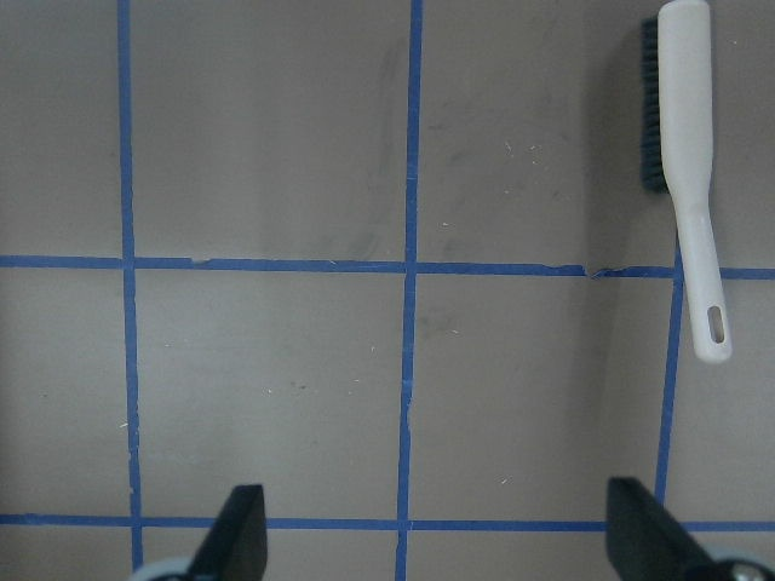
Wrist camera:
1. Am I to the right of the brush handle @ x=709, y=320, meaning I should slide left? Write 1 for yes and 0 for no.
0
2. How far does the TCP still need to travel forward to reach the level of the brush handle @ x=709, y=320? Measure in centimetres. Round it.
Roughly 26 centimeters.
